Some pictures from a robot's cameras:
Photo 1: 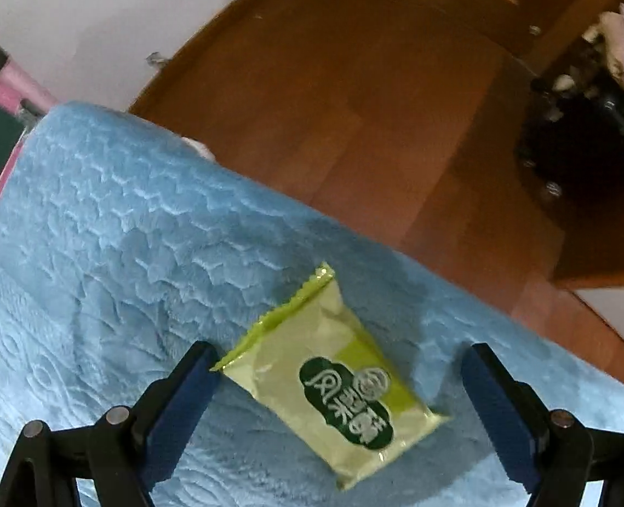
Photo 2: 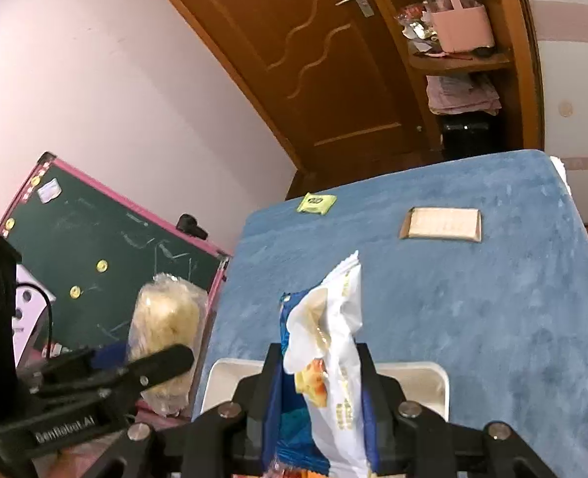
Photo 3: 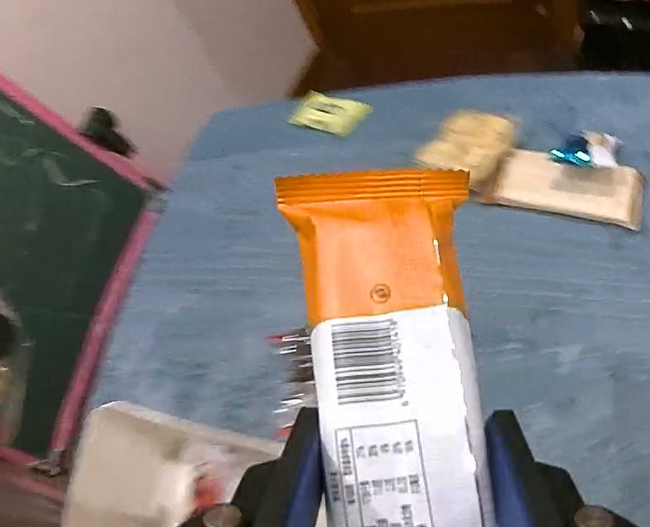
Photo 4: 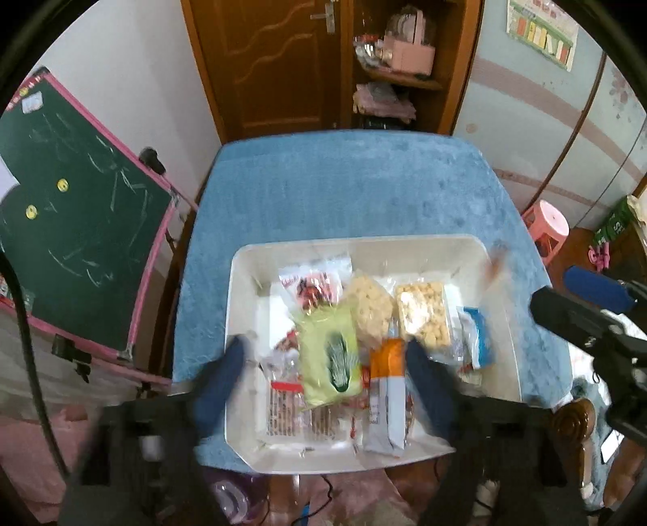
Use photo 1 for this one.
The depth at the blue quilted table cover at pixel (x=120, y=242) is eleven centimetres.
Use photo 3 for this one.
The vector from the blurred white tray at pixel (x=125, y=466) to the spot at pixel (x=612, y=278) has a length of forty-one centimetres.
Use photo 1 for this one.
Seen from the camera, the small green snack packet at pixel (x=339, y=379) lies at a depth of nine centimetres.
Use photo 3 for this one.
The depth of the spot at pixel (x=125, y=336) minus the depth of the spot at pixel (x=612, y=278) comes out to eighteen centimetres.
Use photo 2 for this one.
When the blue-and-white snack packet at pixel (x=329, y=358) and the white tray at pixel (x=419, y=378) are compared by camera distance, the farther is the white tray.
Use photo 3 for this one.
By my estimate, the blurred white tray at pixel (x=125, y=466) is thirty-six centimetres from the camera.
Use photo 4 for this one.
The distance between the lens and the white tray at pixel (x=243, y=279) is thirty centimetres.
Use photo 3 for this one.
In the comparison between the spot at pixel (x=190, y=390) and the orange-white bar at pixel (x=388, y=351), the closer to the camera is the orange-white bar at pixel (x=388, y=351).
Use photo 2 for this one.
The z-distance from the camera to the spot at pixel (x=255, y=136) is one hundred sixty-three centimetres.
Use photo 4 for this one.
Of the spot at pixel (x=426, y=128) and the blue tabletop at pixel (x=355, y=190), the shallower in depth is the blue tabletop at pixel (x=355, y=190).
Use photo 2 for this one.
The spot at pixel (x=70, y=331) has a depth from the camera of sixty centimetres.
